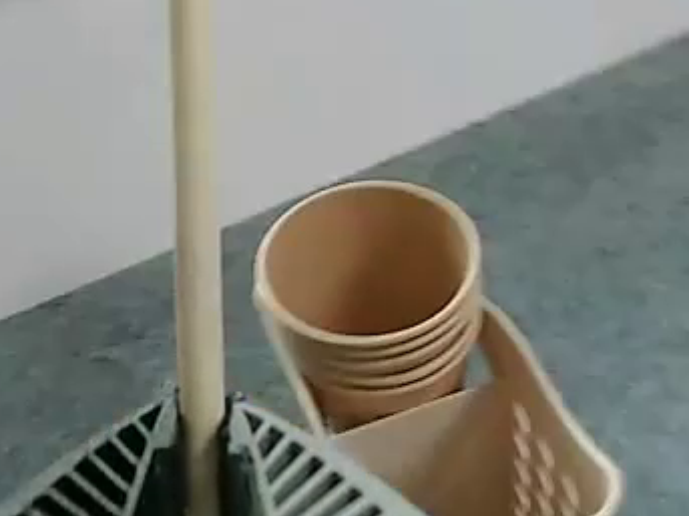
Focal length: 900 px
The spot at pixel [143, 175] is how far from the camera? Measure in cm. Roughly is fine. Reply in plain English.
It's roughly 63 cm from the lens.
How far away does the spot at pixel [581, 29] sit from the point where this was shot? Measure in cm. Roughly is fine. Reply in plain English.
Roughly 73 cm.
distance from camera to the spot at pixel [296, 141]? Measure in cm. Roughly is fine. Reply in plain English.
It's about 67 cm away.
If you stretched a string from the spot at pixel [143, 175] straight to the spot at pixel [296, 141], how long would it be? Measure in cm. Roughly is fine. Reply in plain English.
About 12 cm, straight-line.
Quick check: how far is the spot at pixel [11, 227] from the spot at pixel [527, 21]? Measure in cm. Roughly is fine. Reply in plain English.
Around 41 cm, point to point.
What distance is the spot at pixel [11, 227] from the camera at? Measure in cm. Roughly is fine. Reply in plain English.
Its depth is about 60 cm.
